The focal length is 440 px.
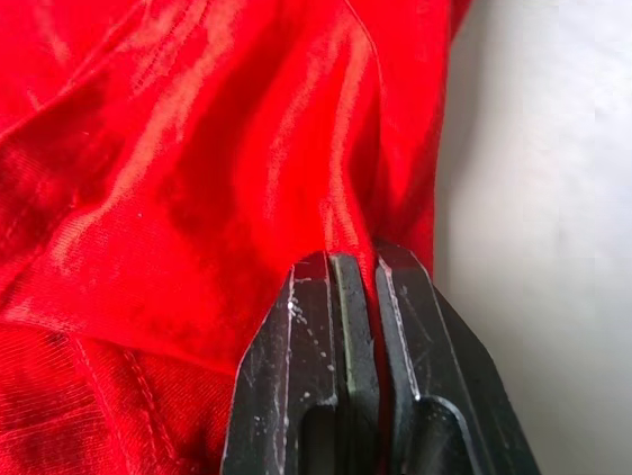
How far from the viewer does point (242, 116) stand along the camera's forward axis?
4.53 inches

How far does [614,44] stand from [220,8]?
0.127 metres

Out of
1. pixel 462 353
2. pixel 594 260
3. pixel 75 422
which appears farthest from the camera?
pixel 594 260

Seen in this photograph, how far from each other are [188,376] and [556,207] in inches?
3.89

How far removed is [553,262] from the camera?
0.109 m

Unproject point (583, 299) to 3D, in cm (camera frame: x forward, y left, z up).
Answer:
(10.5, -6.3, -1.5)

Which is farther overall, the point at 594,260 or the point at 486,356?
the point at 594,260

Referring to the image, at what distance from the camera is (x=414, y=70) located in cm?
11.2

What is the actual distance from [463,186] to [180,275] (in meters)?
0.075

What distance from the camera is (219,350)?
0.288ft

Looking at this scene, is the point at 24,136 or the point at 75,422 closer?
the point at 75,422

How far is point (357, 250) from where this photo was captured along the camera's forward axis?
8.1 centimetres

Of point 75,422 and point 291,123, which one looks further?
point 291,123

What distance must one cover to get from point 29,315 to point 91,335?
1.6 centimetres

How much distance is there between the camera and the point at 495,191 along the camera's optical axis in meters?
0.117

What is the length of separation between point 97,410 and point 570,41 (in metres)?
0.171

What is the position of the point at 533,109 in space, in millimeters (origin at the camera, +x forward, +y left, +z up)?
(130, -64, 37)

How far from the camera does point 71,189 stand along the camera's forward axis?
0.107 m

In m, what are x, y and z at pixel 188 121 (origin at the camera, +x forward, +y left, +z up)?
(0.108, 0.031, 0.029)

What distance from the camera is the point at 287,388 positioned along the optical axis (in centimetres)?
5.7

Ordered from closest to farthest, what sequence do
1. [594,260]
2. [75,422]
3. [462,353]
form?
[462,353] < [75,422] < [594,260]

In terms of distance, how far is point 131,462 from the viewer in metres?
0.080

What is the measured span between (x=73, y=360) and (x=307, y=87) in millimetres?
86
